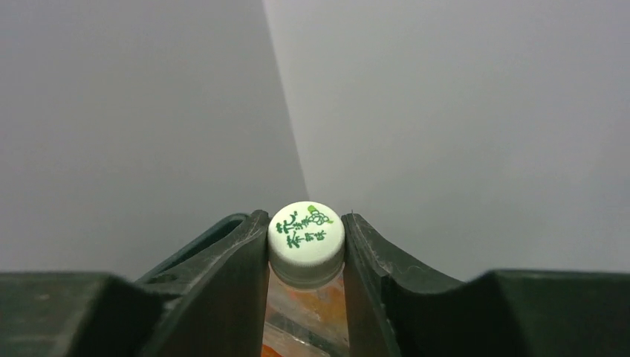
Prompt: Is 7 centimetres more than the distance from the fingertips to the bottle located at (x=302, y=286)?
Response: Yes

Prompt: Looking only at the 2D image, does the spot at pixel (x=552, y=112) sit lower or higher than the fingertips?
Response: Higher

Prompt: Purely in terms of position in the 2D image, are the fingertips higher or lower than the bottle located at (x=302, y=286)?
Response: Higher

